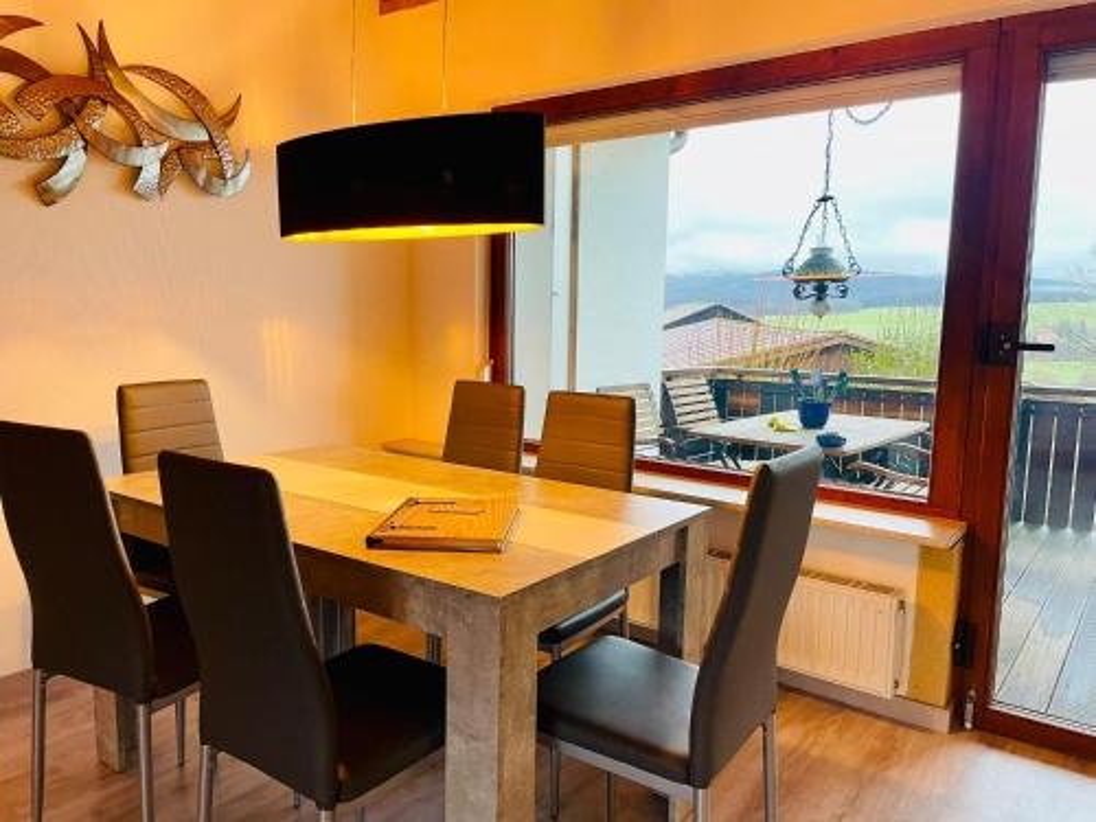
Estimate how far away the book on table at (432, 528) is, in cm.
198.9
